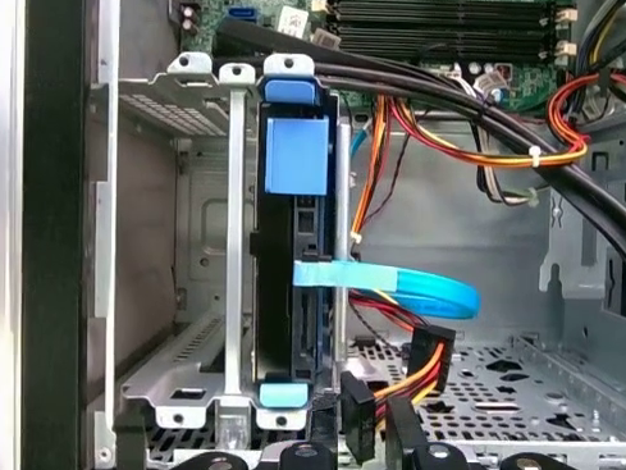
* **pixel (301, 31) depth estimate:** 246 millimetres
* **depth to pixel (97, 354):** 172 millimetres
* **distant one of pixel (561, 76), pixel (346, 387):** Pixel (561, 76)
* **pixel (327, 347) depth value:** 189 millimetres
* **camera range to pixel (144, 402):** 178 millimetres
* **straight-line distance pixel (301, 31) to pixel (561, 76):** 172 millimetres
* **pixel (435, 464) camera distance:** 105 millimetres
